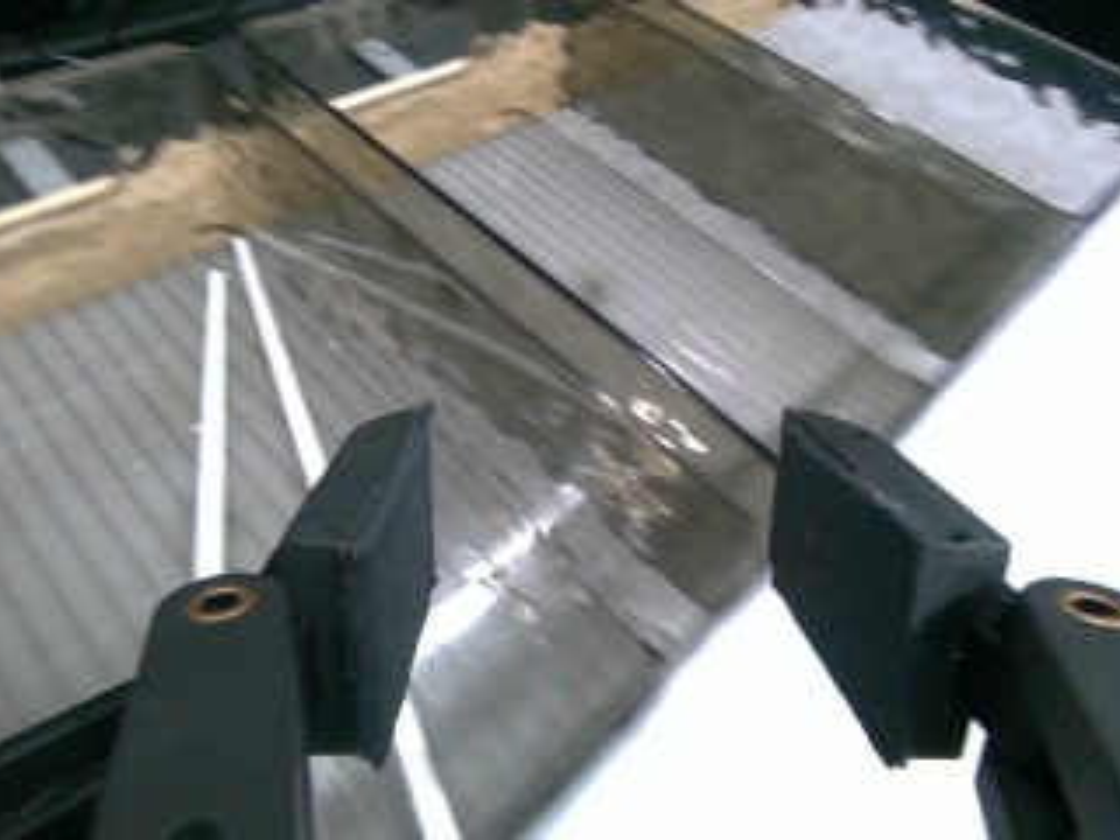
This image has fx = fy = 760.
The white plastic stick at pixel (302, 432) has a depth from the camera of 25.6 cm.
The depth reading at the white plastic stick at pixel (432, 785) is 19.4 cm.
